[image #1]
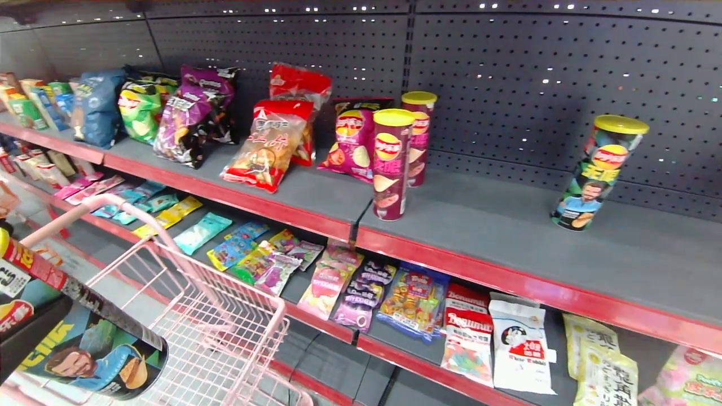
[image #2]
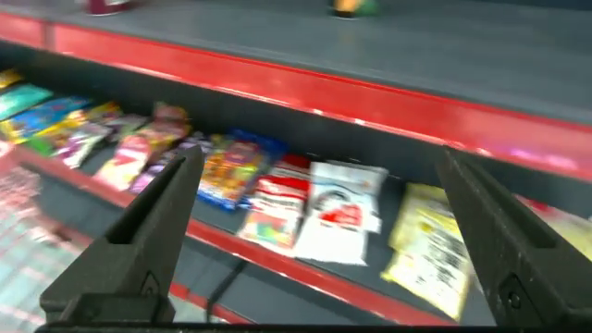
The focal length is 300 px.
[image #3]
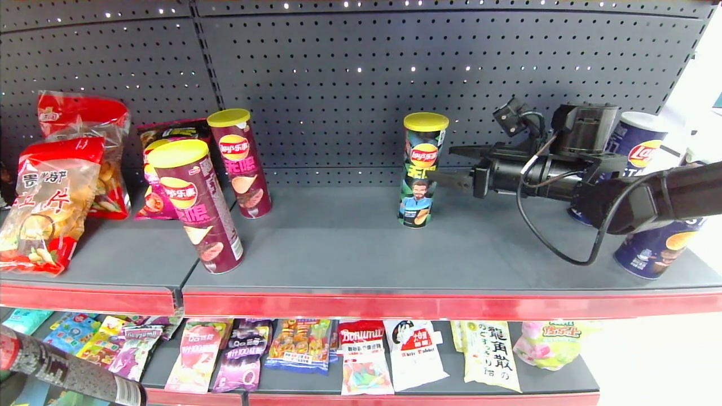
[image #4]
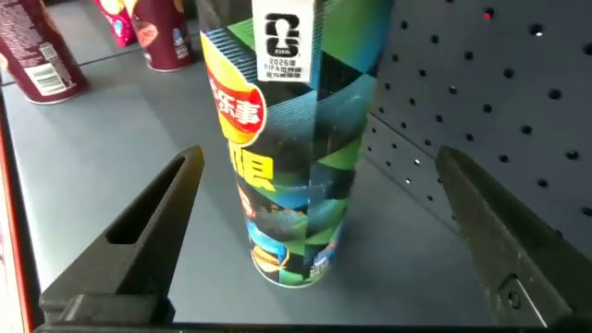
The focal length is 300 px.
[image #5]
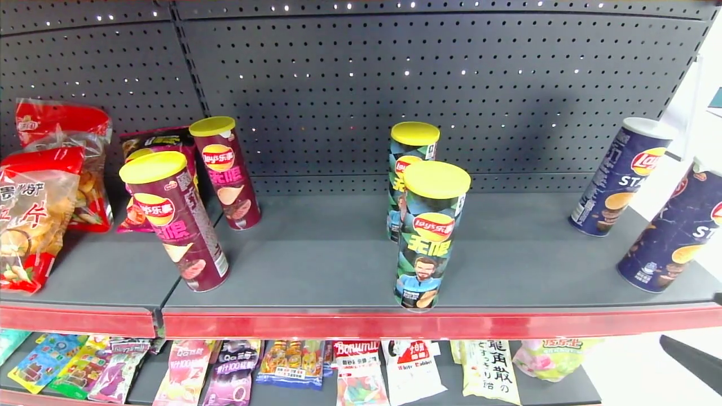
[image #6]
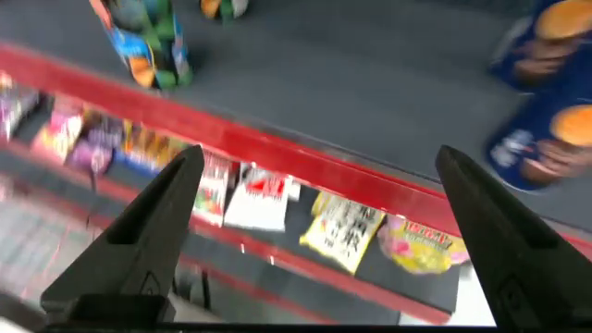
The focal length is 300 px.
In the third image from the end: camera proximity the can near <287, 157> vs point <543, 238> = point <543, 238>
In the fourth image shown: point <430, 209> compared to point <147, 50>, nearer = point <430, 209>
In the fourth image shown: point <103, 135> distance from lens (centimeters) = 32.2
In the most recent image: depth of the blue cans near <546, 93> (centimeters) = 21.4
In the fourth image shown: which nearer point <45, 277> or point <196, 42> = point <45, 277>
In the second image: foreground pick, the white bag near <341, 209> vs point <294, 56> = point <294, 56>
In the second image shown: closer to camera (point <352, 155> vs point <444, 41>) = point <444, 41>
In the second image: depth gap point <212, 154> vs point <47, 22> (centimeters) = 34.5
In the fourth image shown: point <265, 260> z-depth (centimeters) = 20.2
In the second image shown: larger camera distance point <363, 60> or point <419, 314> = point <419, 314>
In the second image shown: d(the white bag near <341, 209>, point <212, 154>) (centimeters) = 35.9
